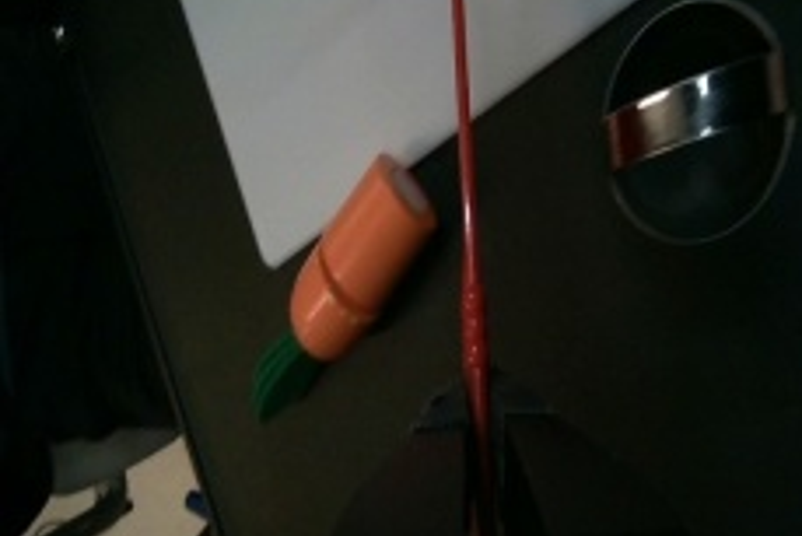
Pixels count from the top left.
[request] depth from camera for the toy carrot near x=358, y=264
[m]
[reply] 0.232 meters.
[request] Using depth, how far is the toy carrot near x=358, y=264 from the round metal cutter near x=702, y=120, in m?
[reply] 0.142 meters.
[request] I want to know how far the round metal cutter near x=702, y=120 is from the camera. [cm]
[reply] 13.4 centimeters.
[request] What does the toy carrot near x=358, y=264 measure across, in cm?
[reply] 3.7 centimeters.
